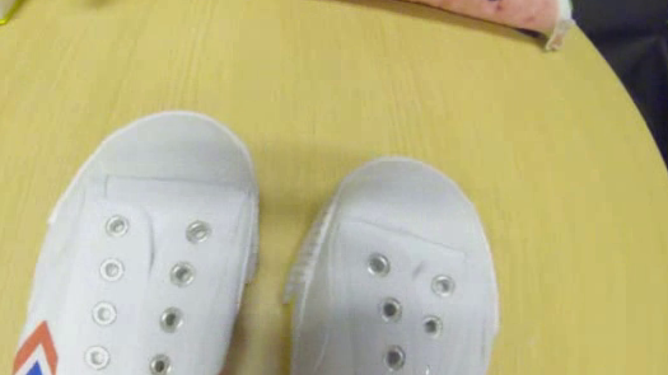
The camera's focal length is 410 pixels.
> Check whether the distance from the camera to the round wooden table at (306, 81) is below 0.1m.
no
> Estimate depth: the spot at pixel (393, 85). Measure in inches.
10.9in
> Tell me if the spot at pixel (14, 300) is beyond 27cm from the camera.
no
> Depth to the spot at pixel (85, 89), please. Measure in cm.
22.0cm
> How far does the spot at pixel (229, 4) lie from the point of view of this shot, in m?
0.302m
